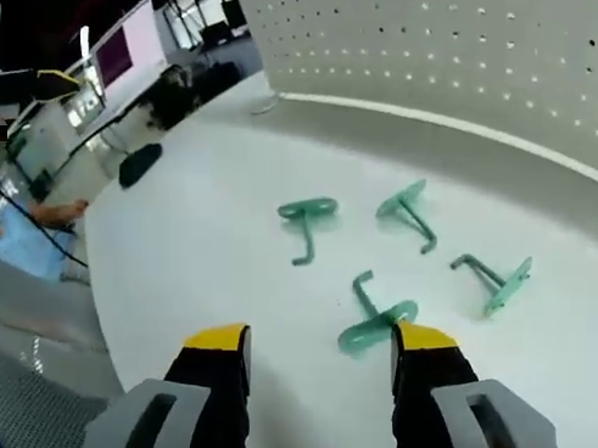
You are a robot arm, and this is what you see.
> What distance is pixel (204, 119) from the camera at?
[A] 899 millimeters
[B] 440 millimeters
[B]
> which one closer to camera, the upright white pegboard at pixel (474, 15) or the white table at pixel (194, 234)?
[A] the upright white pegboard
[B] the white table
[A]
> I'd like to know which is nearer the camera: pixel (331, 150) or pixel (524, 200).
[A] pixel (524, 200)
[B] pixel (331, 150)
[A]
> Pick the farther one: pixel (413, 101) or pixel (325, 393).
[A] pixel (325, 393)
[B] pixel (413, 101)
[B]
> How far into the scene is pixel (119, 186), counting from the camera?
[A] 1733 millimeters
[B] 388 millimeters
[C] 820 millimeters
[B]
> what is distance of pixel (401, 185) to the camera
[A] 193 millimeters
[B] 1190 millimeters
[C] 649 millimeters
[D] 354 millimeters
[A]
